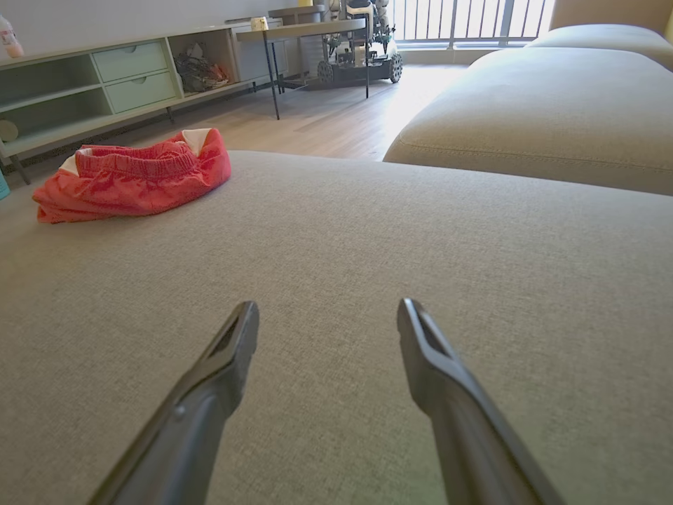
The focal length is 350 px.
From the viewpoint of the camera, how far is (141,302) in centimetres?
21.6

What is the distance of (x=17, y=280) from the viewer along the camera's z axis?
0.26m

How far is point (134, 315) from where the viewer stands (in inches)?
8.15

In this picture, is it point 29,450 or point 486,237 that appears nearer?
point 29,450

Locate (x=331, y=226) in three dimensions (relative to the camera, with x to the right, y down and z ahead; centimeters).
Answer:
(-0.4, -2.0, 26.9)

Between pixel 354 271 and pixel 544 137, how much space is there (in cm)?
45.9

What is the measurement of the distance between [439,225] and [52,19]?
2.52 metres

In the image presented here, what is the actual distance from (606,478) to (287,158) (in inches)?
16.78

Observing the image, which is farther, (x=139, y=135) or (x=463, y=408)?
(x=139, y=135)

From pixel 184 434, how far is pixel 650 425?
165 millimetres

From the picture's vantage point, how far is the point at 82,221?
1.090 ft

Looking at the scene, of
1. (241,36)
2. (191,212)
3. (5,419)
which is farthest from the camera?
(241,36)

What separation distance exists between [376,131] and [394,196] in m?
1.70

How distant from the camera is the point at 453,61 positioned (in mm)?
3568

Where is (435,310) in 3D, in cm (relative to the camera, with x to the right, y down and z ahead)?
(5.3, 3.1, 18.4)

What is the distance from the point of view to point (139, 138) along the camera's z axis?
6.939ft

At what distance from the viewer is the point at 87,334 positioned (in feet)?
0.65

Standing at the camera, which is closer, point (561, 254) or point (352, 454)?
point (352, 454)

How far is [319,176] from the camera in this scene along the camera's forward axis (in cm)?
37.1

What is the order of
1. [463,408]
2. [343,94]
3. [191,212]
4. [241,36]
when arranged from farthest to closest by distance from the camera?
[343,94] → [241,36] → [191,212] → [463,408]

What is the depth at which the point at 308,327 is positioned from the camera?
7.21 inches

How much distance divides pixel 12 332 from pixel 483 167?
0.58 metres

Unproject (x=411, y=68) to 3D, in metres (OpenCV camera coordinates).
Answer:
(0.728, -1.781, 3.511)
